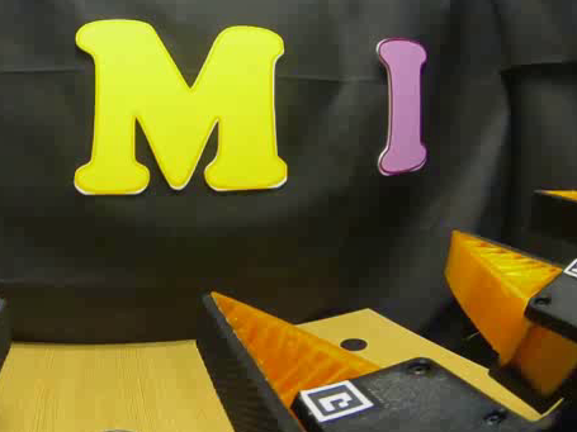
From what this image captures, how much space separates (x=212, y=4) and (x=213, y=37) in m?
0.064

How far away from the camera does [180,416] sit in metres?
0.521

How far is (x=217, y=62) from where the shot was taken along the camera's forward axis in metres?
0.536

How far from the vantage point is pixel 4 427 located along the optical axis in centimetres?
38.2

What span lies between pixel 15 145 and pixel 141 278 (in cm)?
28.8

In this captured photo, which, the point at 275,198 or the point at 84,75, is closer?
the point at 84,75

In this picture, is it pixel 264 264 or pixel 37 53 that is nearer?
pixel 37 53

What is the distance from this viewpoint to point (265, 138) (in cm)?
59.1

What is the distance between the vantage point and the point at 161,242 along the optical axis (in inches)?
22.15

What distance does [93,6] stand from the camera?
1.463 feet

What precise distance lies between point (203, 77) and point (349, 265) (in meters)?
0.463

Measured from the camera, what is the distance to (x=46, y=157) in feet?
1.507

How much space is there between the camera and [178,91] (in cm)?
51.5

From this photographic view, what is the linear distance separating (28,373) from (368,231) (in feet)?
2.097

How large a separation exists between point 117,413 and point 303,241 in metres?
0.416

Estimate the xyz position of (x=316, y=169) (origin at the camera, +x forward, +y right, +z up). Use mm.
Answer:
(650, 46, 82)

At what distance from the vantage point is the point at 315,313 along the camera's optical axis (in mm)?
772

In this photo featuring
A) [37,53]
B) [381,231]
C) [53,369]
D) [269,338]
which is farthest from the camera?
[381,231]

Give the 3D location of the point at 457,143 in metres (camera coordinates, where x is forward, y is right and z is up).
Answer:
(0.804, 0.371, 0.141)

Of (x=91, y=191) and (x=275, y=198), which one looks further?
(x=275, y=198)

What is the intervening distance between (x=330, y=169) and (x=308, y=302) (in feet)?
0.912

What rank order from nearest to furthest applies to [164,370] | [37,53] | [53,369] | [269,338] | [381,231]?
[269,338]
[37,53]
[53,369]
[164,370]
[381,231]

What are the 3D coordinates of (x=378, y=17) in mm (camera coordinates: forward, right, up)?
(683, 206, 397)
